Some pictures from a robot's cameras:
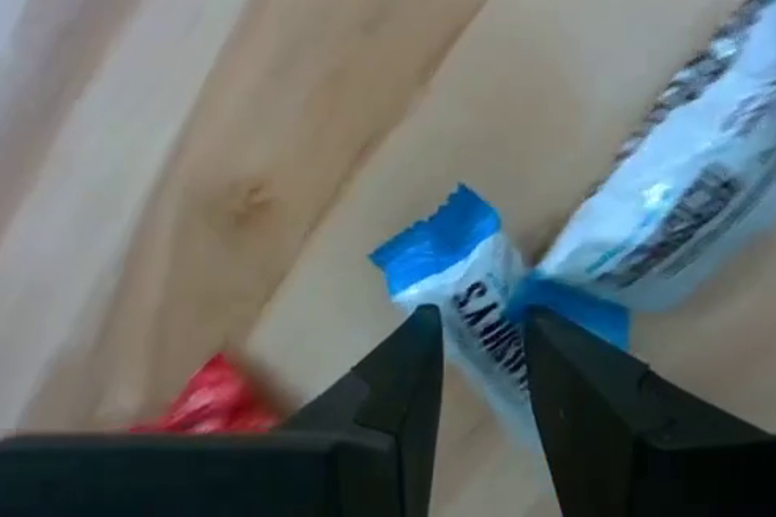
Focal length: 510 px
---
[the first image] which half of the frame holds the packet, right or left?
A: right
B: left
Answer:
A: right
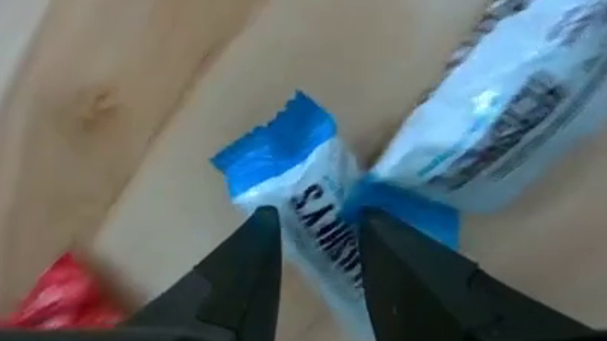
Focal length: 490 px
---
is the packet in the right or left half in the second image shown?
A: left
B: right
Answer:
B: right
